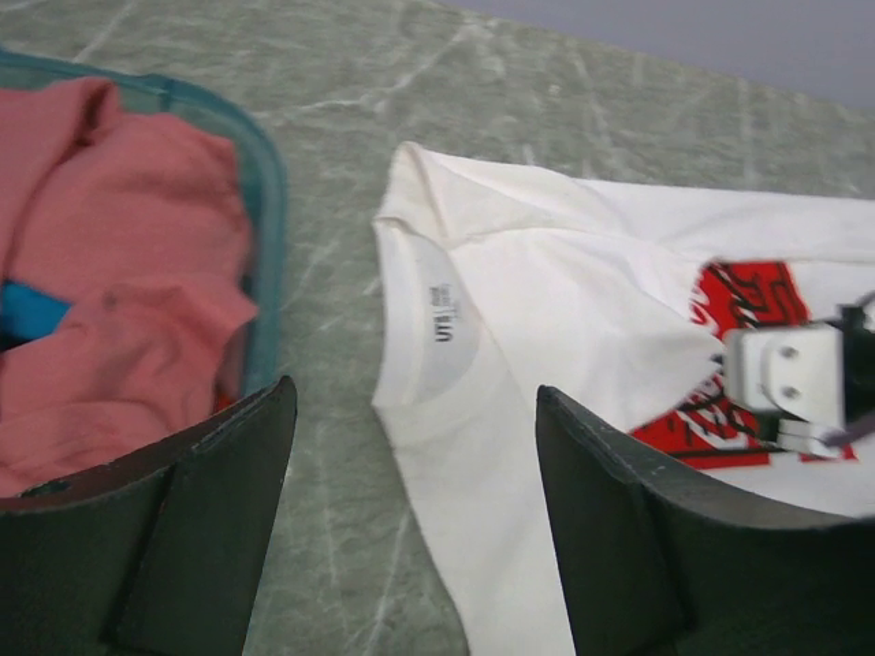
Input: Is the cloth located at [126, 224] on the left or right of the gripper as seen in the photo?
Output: left
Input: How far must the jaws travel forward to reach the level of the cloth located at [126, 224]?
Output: approx. 11.9 cm
